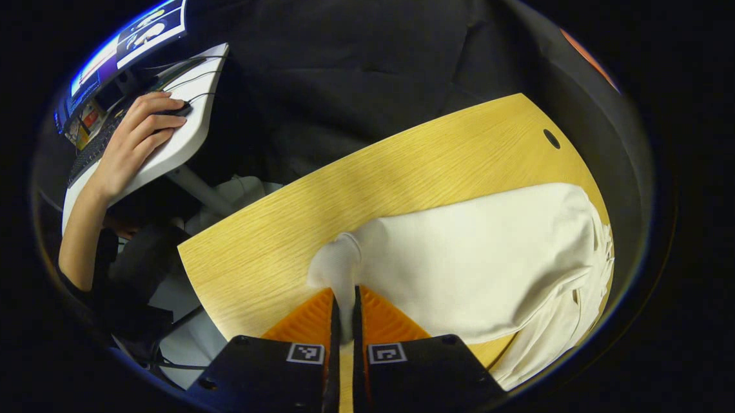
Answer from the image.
<question>Let me know the depth of the surface at <308, 164>.</question>
<answer>Estimated at 33.2 in.</answer>
<question>Give the depth of the surface at <327, 250> relative to the camera.</question>
<answer>Depth: 5.6 in.</answer>
<question>Ranking the surface at <338, 71> and the surface at <236, 225> by distance from the camera, which comes out farther?</question>
<answer>The surface at <338, 71> is more distant.</answer>
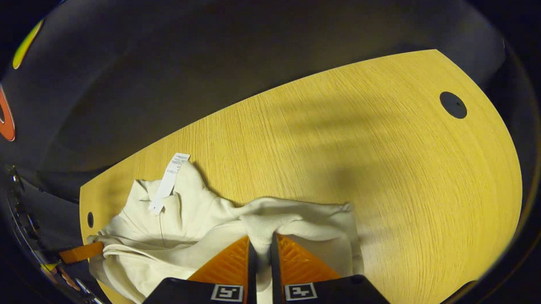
<question>Let me know the depth of the surface at <250, 281>.</question>
<answer>Estimated at 3.0 in.</answer>
<question>Give the depth of the surface at <239, 145> relative to the camera.</question>
<answer>Depth: 10.4 in.</answer>
<question>Ranking the surface at <293, 254> and the surface at <352, 31> by distance from the camera, which comes out farther?</question>
<answer>The surface at <352, 31> is more distant.</answer>
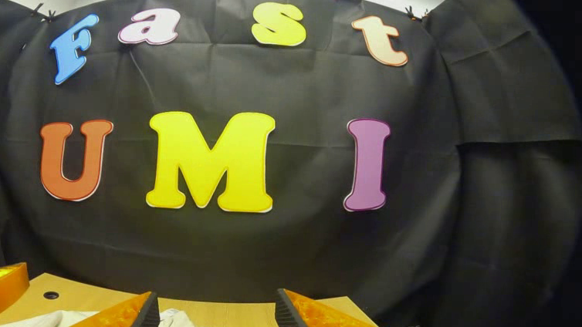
<question>Let me know the depth of the surface at <92, 142>.</question>
<answer>Estimated at 23.9 in.</answer>
<question>Give the depth of the surface at <202, 18> relative to the camera.</question>
<answer>Depth: 30.8 in.</answer>
<question>Ranking the surface at <65, 230> and the surface at <401, 55> by distance from the camera, which comes out farther?</question>
<answer>The surface at <401, 55> is more distant.</answer>
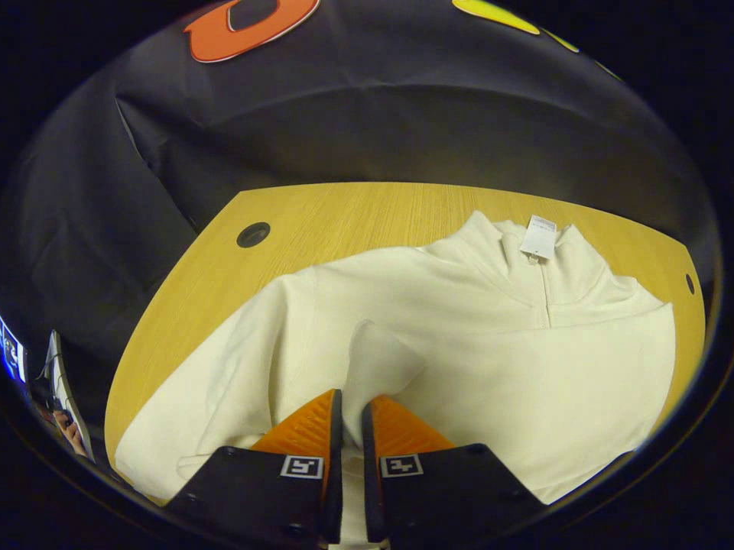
<question>Let me know the depth of the surface at <313, 376>.</question>
<answer>Estimated at 6.6 in.</answer>
<question>Give the depth of the surface at <271, 409> relative to the camera.</question>
<answer>Depth: 5.8 in.</answer>
<question>Ranking the surface at <495, 213> and the surface at <177, 350> by distance from the camera, which comes out farther?</question>
<answer>The surface at <495, 213> is more distant.</answer>
